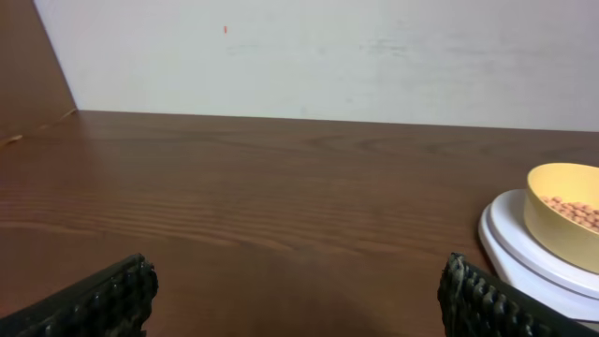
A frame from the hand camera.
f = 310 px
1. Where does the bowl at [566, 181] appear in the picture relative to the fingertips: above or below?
Above.
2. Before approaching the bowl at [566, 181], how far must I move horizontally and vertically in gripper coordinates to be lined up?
Right 27.2 centimeters, then down 7.5 centimeters.
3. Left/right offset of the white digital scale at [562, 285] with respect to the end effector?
Right 21.8 centimeters.
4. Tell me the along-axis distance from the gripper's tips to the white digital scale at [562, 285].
11.3 centimeters.
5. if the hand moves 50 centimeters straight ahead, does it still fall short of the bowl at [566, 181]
No.
